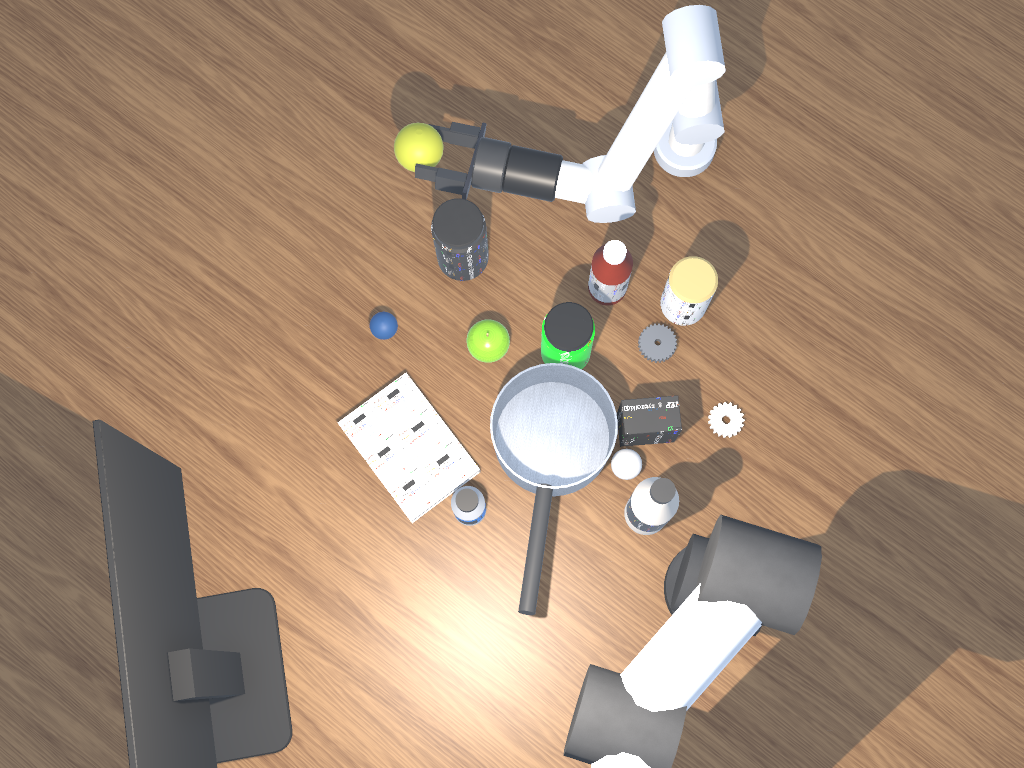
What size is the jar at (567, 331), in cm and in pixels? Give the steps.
Physical size ≈ 8.2 cm
Edge pixels: (563, 363), (572, 302)
Apparent size = √((572 − 563)² + (363 − 302)²) = 62 px
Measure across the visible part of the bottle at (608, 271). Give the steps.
Physical size ≈ 5.2 cm
Edge pixels: (591, 267), (629, 277)
Apparent size = √((629 − 591)² + (277 − 267)²) = 39 px
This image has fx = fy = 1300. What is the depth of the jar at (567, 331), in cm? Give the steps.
Distance = focal length × physical size / apparent size = 1300 × 8.2 / 62 = 171.9 cm
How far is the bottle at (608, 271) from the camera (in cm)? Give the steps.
Distance = focal length × physical size / apparent size = 1300 × 5.2 / 39 = 173.3 cm
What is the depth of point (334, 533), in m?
1.794
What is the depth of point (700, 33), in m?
1.560
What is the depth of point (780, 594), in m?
1.374
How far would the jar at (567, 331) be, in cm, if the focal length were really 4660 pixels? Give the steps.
Distance = focal length × physical size / apparent size = 4660 × 8.2 / 62 = 616.3 cm
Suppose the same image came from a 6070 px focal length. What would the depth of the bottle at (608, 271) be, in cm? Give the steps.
Distance = focal length × physical size / apparent size = 6070 × 5.2 / 39 = 809.3 cm
